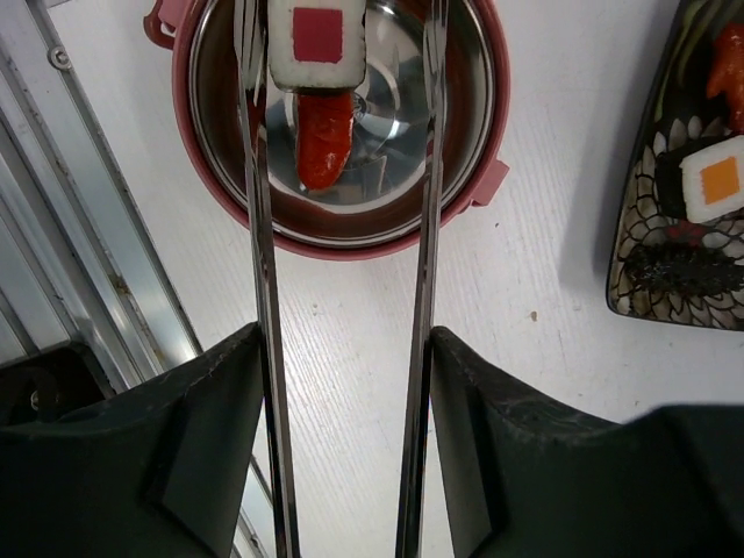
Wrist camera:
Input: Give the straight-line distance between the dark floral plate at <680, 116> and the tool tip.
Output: approx. 0.242 metres
